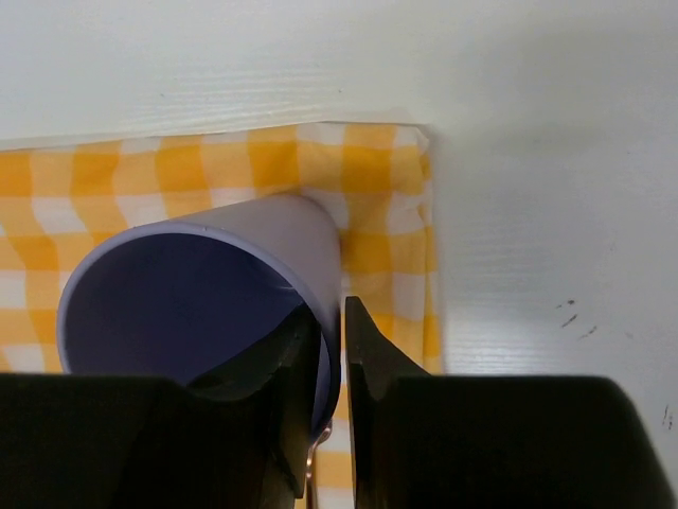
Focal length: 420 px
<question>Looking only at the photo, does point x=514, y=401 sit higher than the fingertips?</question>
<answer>No.</answer>
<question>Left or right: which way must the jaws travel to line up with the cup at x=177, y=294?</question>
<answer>Left, that's it.</answer>
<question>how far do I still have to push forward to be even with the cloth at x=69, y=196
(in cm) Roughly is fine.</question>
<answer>Looks like 10 cm.</answer>
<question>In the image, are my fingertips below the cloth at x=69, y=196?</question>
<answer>Yes.</answer>
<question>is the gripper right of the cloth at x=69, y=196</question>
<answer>yes</answer>
